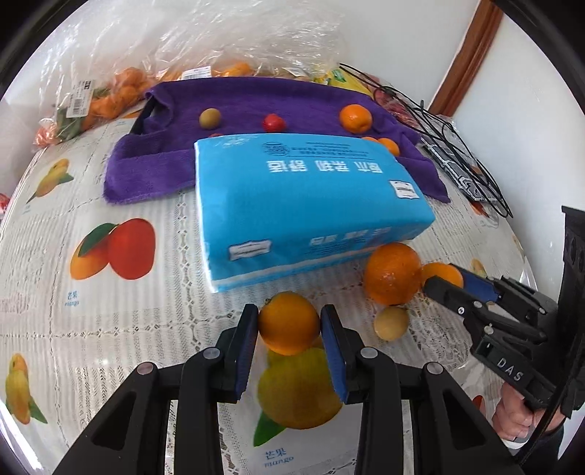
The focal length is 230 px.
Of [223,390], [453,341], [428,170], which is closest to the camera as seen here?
[223,390]

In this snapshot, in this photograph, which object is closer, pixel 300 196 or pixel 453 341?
pixel 300 196

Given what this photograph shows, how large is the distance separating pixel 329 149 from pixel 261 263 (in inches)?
3.33

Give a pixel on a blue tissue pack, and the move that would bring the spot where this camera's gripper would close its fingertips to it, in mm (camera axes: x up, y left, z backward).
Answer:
[304,205], offset (58, -7, 24)

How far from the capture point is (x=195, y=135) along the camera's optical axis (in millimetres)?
204

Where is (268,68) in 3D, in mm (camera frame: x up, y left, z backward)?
(292, 32, -266)

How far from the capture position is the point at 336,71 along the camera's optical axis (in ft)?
1.010

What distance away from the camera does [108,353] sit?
0.317 feet

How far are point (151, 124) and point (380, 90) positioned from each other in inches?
15.46

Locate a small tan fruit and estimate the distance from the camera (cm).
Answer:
(391, 322), 12.6 cm

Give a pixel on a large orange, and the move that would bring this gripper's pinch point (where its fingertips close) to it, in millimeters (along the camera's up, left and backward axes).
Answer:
(393, 273), offset (22, -65, 1)

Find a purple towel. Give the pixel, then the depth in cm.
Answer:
(146, 175), 13.6 cm

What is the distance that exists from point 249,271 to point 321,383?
78mm

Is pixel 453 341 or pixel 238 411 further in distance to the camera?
pixel 453 341

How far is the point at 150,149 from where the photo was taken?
166 mm

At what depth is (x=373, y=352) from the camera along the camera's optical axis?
76 mm

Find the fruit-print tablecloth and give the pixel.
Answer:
(55, 263)

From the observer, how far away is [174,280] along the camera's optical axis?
0.133 m

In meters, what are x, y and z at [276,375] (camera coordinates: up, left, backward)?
(-0.070, 0.007, -0.117)

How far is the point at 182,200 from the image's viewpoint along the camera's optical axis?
163mm

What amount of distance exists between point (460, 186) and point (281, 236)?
363mm

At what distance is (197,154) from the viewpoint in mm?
113
